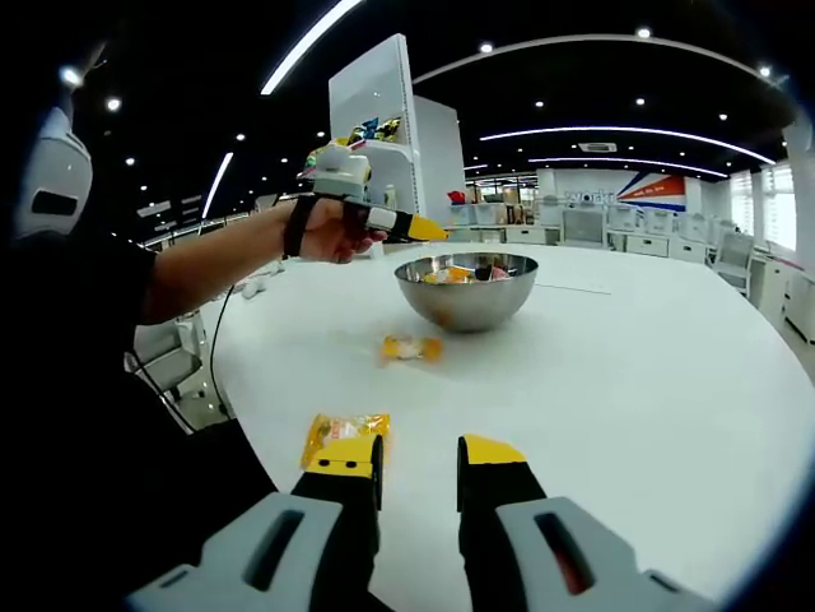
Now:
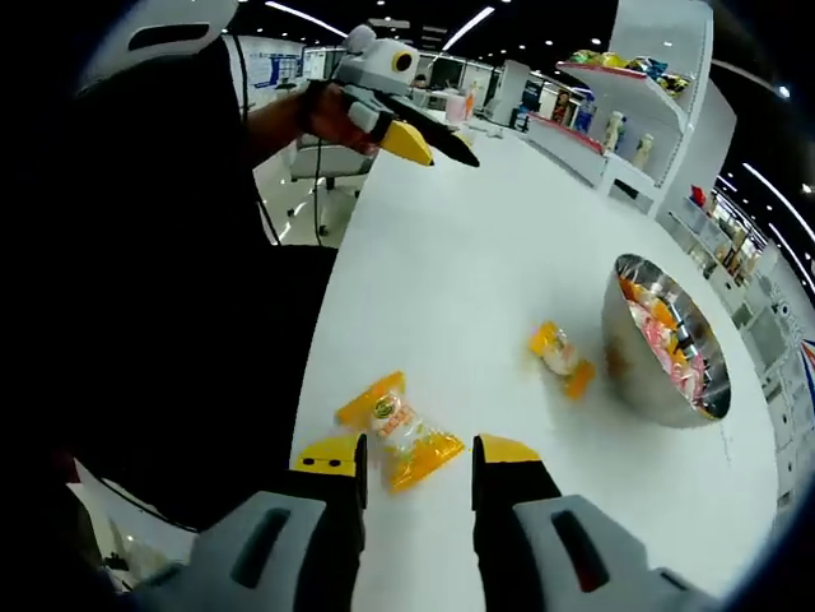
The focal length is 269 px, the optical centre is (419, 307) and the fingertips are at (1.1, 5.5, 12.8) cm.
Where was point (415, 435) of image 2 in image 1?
[354, 427]
